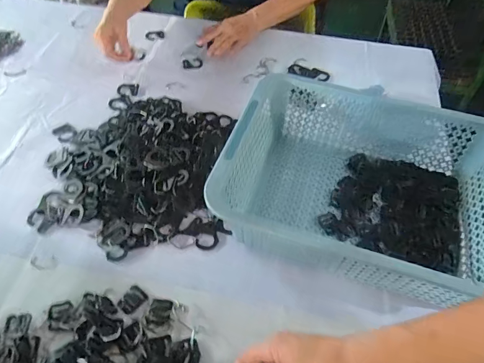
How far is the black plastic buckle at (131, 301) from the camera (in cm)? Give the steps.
Opposite edges: (142, 289), (122, 311)
Physical size ≈ 3.9 cm
Size in the image = √((142 − 122)² + (311 − 289)²) = 30 px
Focal length ≈ 360 px
Distance = focal length × physical size / size in the image = 360 × 3.9 / 30 = 46.8 cm
